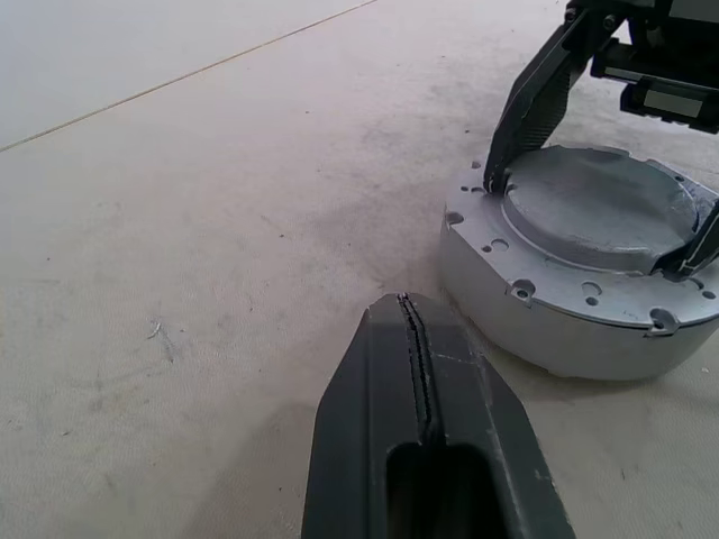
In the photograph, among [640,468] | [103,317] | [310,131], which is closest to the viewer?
[640,468]

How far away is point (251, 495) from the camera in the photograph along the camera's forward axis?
0.116 metres

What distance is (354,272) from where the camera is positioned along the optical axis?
0.573ft

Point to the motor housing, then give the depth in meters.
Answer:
[501, 302], 0.137 meters

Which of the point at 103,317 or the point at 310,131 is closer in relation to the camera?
the point at 103,317

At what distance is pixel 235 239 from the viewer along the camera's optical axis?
0.187 m

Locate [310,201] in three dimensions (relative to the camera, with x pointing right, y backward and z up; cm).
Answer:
(-2.2, -20.5, 3.3)

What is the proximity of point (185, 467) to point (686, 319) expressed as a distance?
0.143 m

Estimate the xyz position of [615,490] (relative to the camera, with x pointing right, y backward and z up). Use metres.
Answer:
(0.070, -0.119, -0.059)

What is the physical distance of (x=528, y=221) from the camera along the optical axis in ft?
0.463

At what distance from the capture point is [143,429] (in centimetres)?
12.8

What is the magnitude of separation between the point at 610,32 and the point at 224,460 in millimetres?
194

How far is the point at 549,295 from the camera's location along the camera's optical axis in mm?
127

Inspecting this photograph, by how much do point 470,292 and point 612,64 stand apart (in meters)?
0.107

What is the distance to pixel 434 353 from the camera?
0.223 ft

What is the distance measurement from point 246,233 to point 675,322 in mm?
155

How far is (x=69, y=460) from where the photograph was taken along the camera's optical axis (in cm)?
12.1

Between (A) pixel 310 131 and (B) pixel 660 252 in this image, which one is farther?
(A) pixel 310 131
